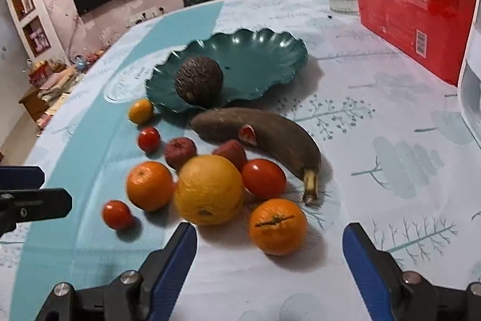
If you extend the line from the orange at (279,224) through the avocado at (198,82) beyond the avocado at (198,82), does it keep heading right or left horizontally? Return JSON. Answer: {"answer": "left"}
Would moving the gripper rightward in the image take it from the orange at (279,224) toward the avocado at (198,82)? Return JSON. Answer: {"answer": "no"}
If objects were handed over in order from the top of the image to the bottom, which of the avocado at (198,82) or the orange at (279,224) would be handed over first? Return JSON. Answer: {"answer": "the avocado"}
